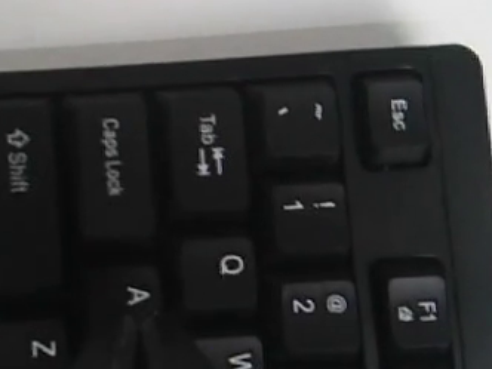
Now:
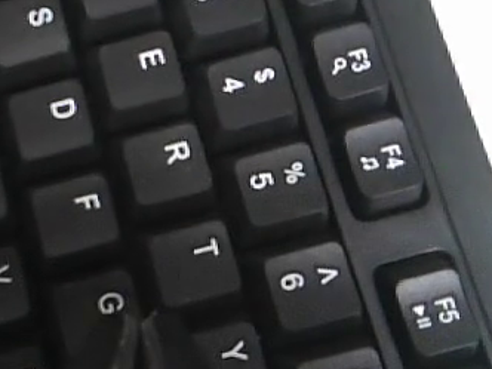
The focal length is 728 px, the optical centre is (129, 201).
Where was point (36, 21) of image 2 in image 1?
out of view
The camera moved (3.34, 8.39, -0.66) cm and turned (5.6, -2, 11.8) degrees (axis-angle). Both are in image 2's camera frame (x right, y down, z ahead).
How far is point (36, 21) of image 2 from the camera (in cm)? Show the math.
In image 1: out of view, so can't triangulate
Depth by eye ≈ 14.2 cm
